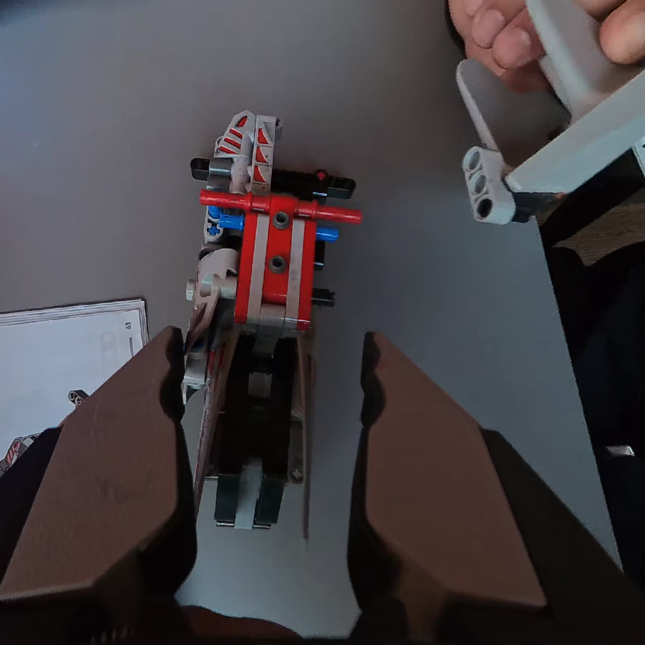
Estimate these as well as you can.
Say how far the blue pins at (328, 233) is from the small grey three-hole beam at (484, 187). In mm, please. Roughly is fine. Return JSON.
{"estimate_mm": 48}
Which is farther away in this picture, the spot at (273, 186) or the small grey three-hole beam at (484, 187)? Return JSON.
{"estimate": "spot at (273, 186)"}
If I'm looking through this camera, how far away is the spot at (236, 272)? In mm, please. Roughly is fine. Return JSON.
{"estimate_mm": 145}
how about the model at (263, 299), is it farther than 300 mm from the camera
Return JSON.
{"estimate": false}
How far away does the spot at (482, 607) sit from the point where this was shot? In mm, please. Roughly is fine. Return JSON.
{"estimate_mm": 59}
